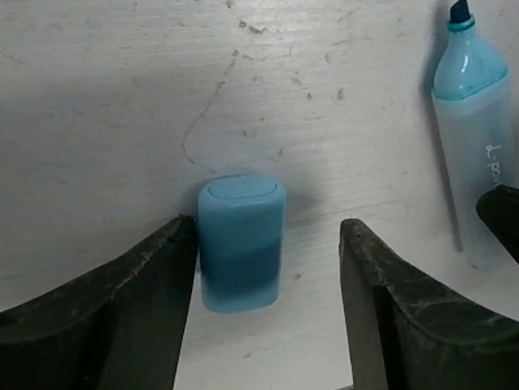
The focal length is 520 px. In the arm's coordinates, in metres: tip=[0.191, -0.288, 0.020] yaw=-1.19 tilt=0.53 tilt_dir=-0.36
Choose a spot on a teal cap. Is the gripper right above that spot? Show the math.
Teal cap: pixel (241, 259)
Spot straight below the gripper: (264, 228)
Error right in the image: about -0.011 m
Error up in the image: about 0.000 m
Image right, in the arm's axes = (cos(yaw), sin(yaw)) = (cos(-1.19), sin(-1.19)) = (0.372, -0.928)
Image up, in the arm's axes = (-sin(yaw), cos(yaw)) = (0.928, 0.372)
Move = error right * image right + error up * image up = -0.011 * (0.372, -0.928) + 0.000 * (0.928, 0.372) = (-0.004, 0.010) m
Goal = tip + move = (0.191, -0.288) + (-0.004, 0.010) = (0.187, -0.278) m
Length of the move = sqrt((-0.004)^2 + 0.010^2) = 0.011 m
Lined up (within 0.02 m)? 0.011 < 0.02, so yes
